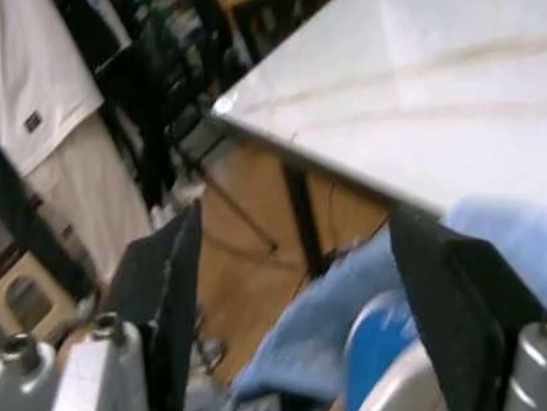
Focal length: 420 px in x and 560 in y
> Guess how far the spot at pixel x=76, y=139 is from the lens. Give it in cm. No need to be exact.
118 centimeters.
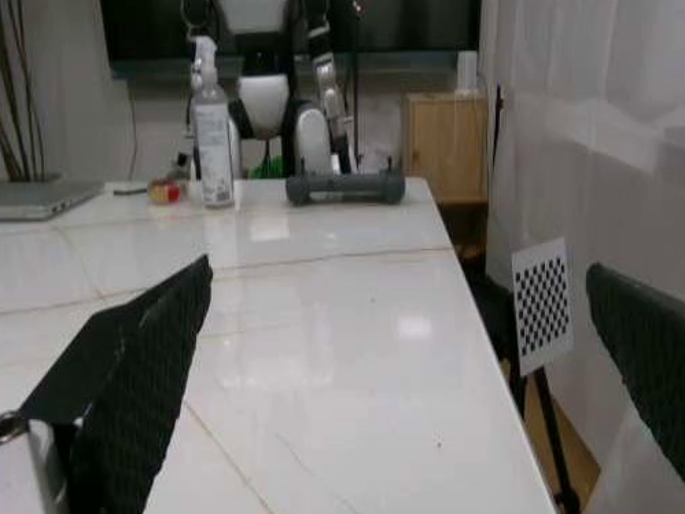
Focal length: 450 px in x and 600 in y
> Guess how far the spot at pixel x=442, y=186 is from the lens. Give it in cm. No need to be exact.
229 centimeters.
